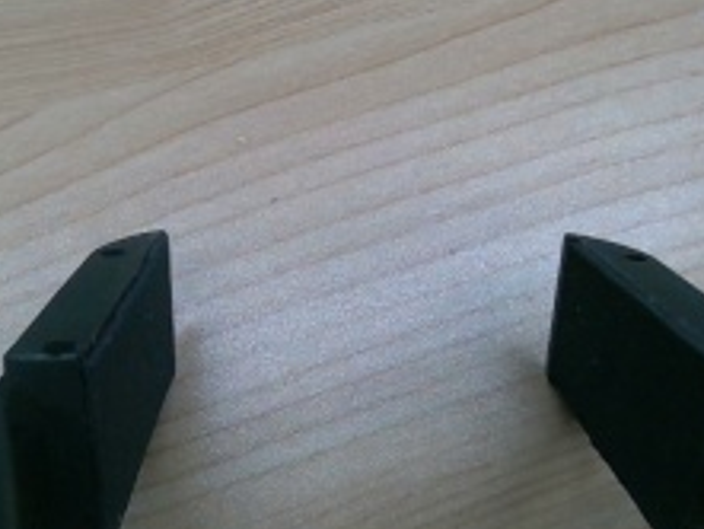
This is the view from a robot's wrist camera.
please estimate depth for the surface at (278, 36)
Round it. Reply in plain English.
About 14 cm from the camera.

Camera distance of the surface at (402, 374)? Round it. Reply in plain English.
Depth: 11 cm.

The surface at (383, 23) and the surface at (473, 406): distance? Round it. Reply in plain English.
It's about 8 cm.

